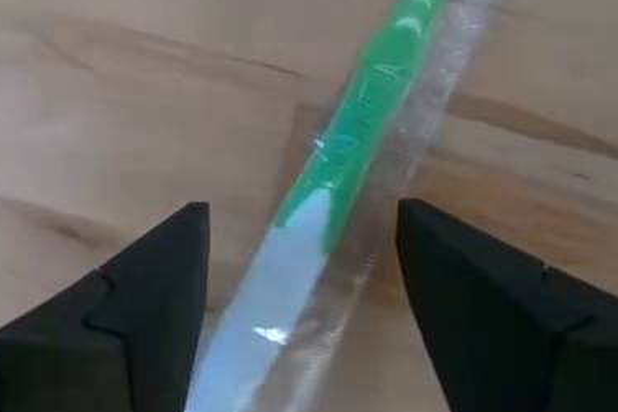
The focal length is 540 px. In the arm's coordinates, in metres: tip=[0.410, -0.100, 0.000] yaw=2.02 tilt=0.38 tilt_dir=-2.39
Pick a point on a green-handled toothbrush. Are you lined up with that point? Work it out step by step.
Green-handled toothbrush: pixel (373, 120)
Spot straight below the gripper: (314, 216)
Offset right in the picture ≈ 0.013 m
Offset up in the picture ≈ 0.020 m
Picture right, in the arm's axes = (cos(yaw), sin(yaw)) = (cos(2.02), sin(2.02)) = (-0.434, 0.901)
Picture up, in the arm's axes = (-sin(yaw), cos(yaw)) = (-0.901, -0.434)
Move = offset right * picture right + offset up * picture up = 0.013 * (-0.434, 0.901) + 0.020 * (-0.901, -0.434) = (-0.024, 0.003) m
New position = tip + move = (0.410, -0.100) + (-0.024, 0.003) = (0.386, -0.097) m
Distance to move = sqrt((-0.024)^2 + 0.003^2) = 0.024 m
Lined up (within 0.02 m)? 0.024 >= 0.02, so no
